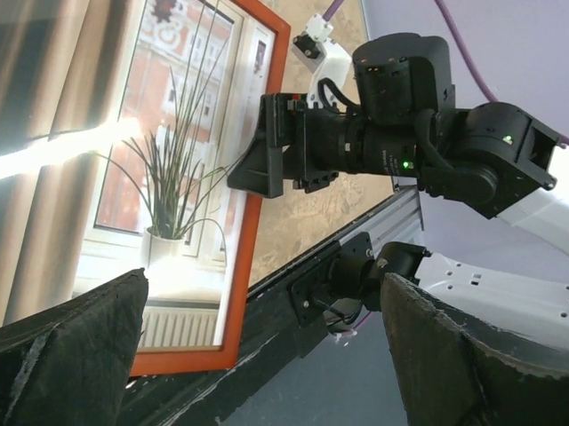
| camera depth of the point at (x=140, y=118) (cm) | 38 |
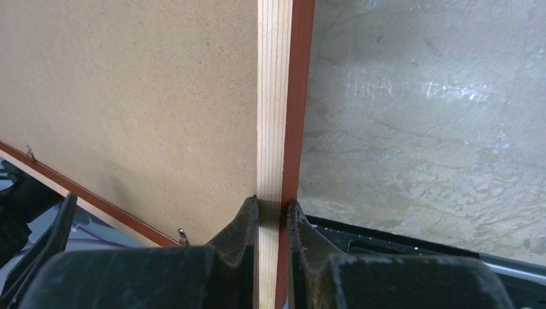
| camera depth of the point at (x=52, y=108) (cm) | 25 |
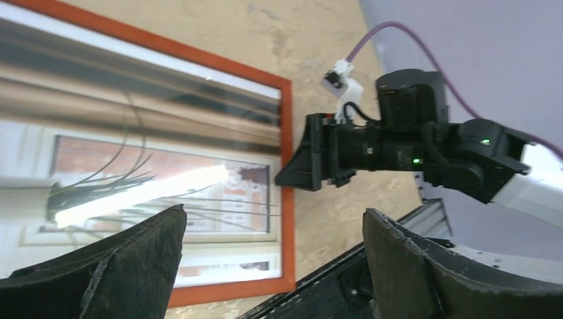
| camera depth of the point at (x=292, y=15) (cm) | 59 |
